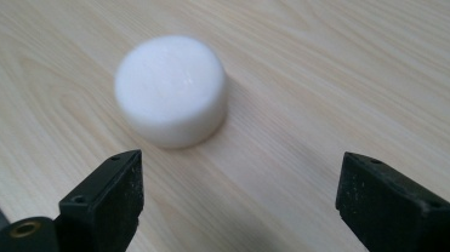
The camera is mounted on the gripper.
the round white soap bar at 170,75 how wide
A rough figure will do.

6 cm

